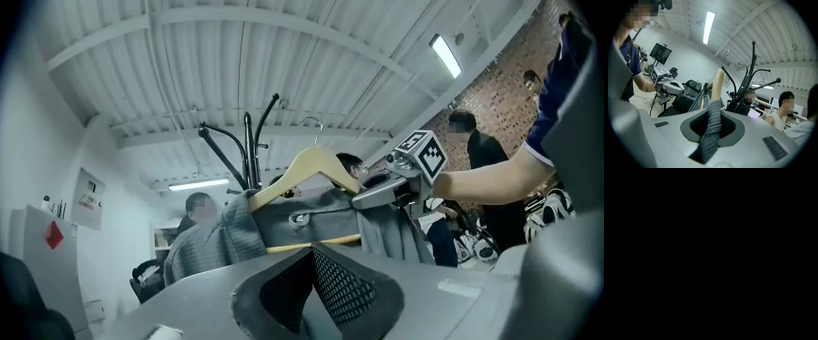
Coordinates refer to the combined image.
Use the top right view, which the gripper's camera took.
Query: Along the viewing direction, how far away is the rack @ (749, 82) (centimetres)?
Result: That's 28 cm.
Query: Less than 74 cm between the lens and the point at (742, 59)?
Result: No
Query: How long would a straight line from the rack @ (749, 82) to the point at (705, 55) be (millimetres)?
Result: Somewhere around 2487 mm.
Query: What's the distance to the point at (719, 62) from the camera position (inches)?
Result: I'd say 97 in.
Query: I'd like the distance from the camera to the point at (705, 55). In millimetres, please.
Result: Around 2249 mm.
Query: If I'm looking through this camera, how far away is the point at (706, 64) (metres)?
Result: 2.30 m from the camera.
